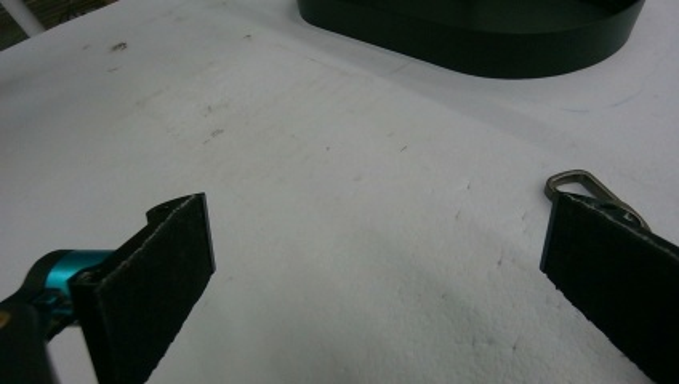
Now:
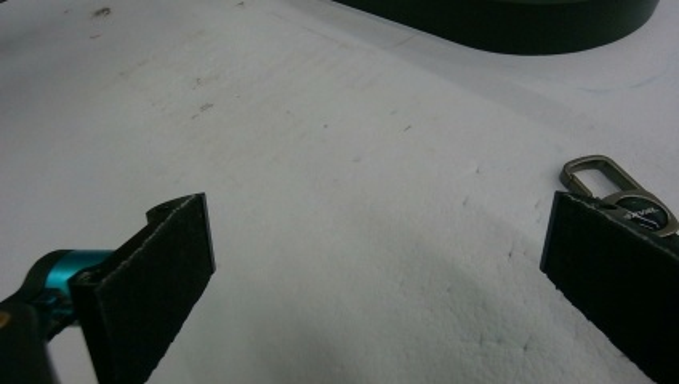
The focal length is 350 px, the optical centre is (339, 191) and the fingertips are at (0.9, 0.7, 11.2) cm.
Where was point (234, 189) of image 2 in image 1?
[244, 208]
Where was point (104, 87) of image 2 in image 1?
[122, 116]
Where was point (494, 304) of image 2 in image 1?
[484, 309]
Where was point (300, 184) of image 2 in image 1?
[304, 202]
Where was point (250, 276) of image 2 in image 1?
[259, 286]
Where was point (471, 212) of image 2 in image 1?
[463, 224]
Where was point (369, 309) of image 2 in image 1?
[370, 315]
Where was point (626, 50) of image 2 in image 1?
[604, 73]
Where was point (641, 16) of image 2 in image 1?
[617, 42]
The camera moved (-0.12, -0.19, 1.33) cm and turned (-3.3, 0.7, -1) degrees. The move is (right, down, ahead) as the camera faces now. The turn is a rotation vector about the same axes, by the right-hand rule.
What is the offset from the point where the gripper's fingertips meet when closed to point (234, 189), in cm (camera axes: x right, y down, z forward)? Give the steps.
In image 1: (244, 208)
Lens distortion: small
Without the rotation = (244, 208) rotated by (3.3, -0.7, 1) degrees = (239, 186)
Disparity in x = 239 - 234 = 5 px, too small to triangulate
Depth: about 17.1 cm
Right of the camera = (x - centre x) * depth / focal length = (234 - 339) * 17.1 / 350 = -5.1 cm
Down from the camera = (y - centre y) * depth / focal length = (189 - 191) * 17.1 / 350 = -0.1 cm
Offset = (right, down, depth) - fingertips = (-5.1, -0.1, 17.1) - (0.9, 0.7, 11.2) = (-6.0, -0.8, 5.9) cm
Would the fingertips close on that exact spot? no
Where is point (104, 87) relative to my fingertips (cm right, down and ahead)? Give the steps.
In image 1: (122, 116)
Lens distortion: small
Without the rotation = (122, 116) rotated by (3.3, -0.7, 1) degrees = (114, 90)
Disparity in x = 114 - 104 = 10 px
Pixels from centre = 114 - 339 = -225 px
Depth = (focal length * move right - pixels from centre * move ahead) / disparity = (350 * (-0.12) - (-225) * 1.33) / 10 = (-42 - (-299.25)) / 10 = 257.25 / 10 = 25.7 cm
Right of the camera: about -17.4 cm
Down from the camera: about -7.8 cm
Offset = (right, down, depth) - fingertips = (-17.4, -7.8, 25.7) - (0.9, 0.7, 11.2) = (-18.3, -8.5, 14.5) cm
Would the fingertips close on that exact spot? no
